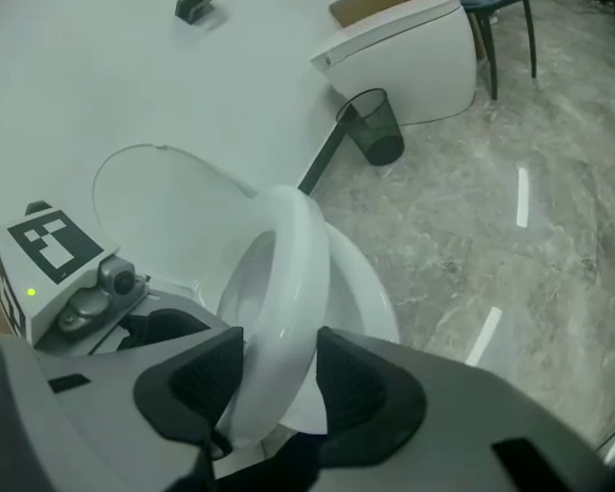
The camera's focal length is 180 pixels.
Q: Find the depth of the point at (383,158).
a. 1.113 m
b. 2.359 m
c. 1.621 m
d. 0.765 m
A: d
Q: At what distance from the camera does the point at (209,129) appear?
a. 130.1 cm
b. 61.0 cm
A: b
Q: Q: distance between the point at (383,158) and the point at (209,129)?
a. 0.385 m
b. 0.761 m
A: b
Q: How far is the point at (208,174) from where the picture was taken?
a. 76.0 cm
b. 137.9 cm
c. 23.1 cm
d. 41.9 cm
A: d
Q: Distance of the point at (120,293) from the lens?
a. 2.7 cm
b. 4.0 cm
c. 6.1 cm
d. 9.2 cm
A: d
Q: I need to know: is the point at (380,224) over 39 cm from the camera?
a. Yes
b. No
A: a
